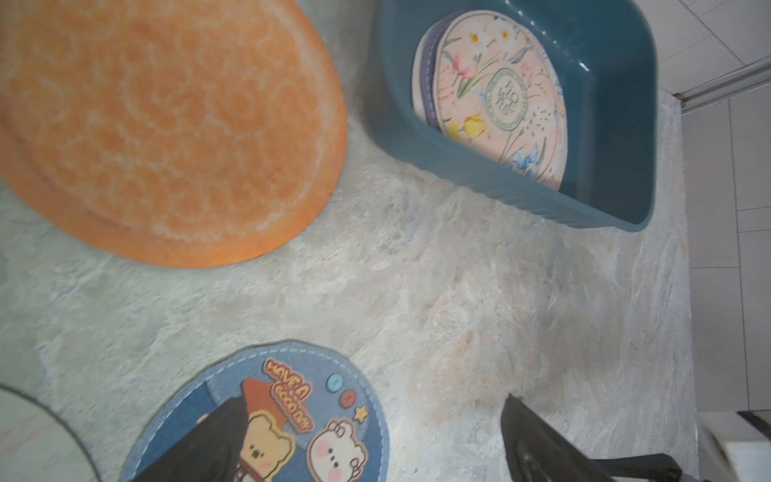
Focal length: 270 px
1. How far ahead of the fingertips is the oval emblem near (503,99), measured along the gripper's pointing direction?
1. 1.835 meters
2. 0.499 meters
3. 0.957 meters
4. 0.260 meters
4
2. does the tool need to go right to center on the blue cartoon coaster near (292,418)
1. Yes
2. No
2
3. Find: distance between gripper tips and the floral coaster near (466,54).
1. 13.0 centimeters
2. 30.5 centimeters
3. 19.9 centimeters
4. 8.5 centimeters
2
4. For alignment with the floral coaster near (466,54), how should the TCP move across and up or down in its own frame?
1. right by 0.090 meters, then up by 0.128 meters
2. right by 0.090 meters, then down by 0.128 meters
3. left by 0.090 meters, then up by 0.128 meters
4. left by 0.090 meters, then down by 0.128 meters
1
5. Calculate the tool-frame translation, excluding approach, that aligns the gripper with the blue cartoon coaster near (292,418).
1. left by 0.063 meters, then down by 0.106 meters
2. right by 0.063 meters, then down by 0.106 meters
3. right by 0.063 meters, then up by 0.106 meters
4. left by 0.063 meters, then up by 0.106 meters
1
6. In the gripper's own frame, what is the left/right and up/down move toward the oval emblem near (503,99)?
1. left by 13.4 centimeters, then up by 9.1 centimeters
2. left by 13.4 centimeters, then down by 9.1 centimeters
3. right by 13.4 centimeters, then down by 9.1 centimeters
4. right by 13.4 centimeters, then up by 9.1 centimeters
4
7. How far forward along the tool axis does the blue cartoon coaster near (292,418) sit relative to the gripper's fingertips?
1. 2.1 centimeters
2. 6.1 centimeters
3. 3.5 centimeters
2
